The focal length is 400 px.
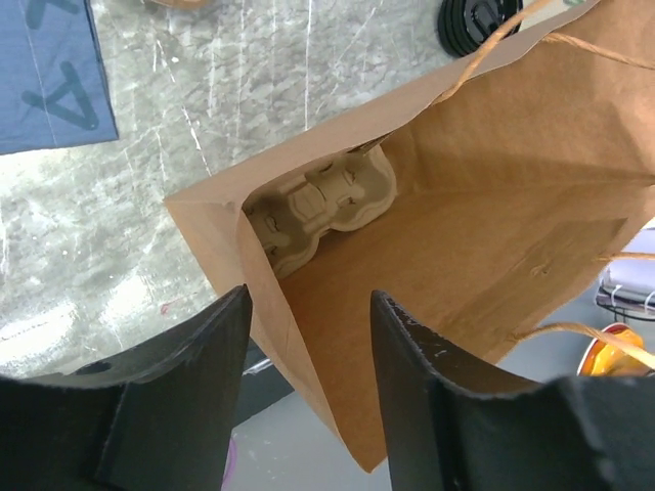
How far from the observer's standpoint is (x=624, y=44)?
0.801ft

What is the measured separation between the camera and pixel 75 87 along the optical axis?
1.141 ft

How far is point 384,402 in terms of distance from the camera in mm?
110

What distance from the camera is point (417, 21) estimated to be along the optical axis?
50.5 centimetres

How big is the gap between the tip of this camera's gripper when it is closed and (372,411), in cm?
7.0

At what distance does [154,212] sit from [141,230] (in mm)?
21

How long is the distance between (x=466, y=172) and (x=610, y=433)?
35.8 centimetres

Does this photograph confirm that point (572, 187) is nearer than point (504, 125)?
Yes

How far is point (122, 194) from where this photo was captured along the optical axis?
1.243ft

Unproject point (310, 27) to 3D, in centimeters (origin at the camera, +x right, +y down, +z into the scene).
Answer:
(-1.7, -24.6, 44.2)

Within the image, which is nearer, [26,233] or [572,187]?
[572,187]

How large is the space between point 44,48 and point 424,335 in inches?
15.83

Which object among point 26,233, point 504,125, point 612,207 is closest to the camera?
point 612,207

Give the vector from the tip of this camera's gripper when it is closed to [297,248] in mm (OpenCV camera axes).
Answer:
(-23, -18, 250)

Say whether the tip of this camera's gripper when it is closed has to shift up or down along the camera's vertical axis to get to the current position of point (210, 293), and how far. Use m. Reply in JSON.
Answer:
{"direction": "down", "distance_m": 0.030}

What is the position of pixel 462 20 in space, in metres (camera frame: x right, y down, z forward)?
(0.162, -0.272, 0.474)

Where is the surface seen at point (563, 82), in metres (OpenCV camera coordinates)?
(0.163, -0.114, 0.273)

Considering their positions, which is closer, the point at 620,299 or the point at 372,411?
the point at 372,411

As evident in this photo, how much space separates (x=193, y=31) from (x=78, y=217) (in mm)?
210

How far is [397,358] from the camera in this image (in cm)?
9.2

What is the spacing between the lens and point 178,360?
79 mm

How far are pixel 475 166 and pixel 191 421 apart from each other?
331mm

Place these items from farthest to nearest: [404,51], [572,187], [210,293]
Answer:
[404,51] > [210,293] > [572,187]

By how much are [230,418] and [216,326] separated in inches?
1.30

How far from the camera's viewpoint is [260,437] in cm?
47.2

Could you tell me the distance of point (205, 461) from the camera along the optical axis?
0.305ft

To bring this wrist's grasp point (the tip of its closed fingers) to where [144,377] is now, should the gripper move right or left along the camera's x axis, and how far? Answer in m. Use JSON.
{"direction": "left", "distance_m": 0.024}
